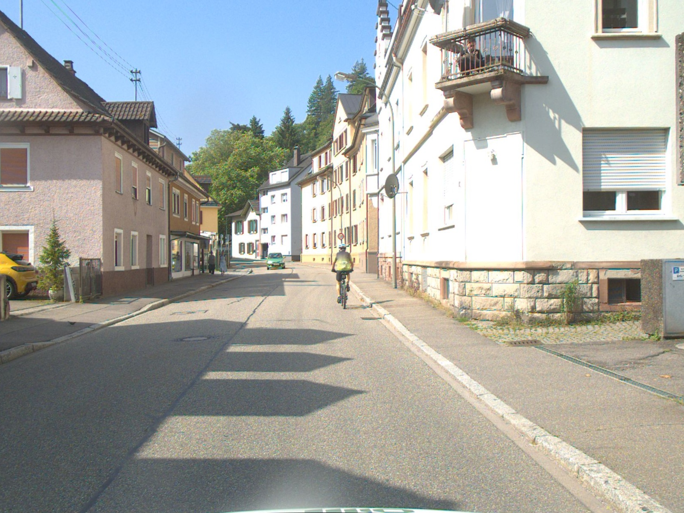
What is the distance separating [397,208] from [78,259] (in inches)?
496

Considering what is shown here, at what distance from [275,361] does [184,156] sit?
3523 centimetres

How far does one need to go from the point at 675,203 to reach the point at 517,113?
11.9 ft

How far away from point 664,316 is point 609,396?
4498 millimetres

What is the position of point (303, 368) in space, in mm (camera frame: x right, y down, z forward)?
(-516, 1433, 9236)

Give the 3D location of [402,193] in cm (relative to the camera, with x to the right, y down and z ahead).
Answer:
(221, -221, 2536)

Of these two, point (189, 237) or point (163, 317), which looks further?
point (189, 237)

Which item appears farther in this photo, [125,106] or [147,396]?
[125,106]

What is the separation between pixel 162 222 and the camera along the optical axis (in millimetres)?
33599

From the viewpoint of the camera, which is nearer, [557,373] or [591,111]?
[557,373]

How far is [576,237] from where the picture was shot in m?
14.1

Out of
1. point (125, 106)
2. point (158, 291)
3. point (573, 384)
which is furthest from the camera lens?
point (125, 106)

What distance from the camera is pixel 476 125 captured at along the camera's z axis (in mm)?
14802

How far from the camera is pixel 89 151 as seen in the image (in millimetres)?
23075

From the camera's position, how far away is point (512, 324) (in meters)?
13.9

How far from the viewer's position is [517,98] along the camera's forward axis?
45.7 ft

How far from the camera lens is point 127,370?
930cm

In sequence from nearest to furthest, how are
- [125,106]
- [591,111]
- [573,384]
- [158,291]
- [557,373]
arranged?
[573,384], [557,373], [591,111], [158,291], [125,106]

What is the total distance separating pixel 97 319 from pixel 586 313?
11494 millimetres

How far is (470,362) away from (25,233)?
18360 mm

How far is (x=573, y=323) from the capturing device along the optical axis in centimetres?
1358

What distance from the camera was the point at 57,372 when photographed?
9.58 m

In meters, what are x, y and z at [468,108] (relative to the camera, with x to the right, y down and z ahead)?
(2.68, -2.98, 14.66)
